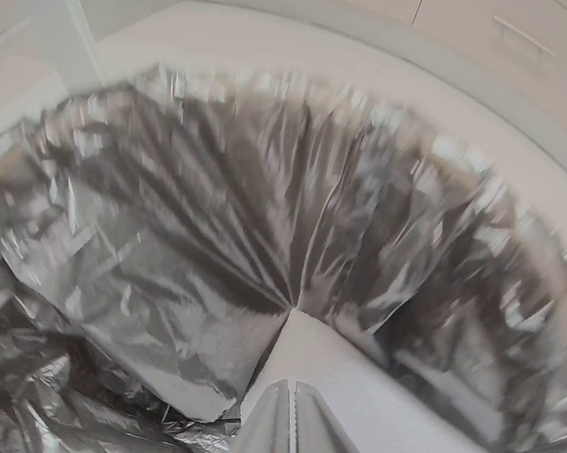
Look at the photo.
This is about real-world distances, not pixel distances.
Question: Give an estimate of the distance between point (460, 134) and point (249, 38).
Answer: around 21.7 inches

Question: I'm trying to tell which is farther from the camera, point (466, 51) or point (249, 38).
Answer: point (249, 38)

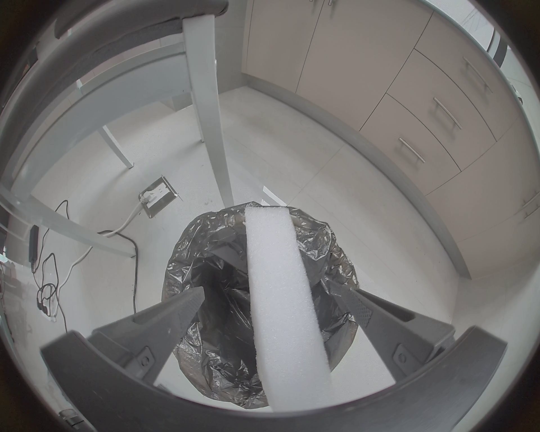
Question: Give an estimate of the distance between point (281, 201) and point (335, 221).
Answer: around 7.9 inches

Question: I'm trying to tell which is farther from the camera, point (335, 221) or point (227, 228).
Answer: point (335, 221)

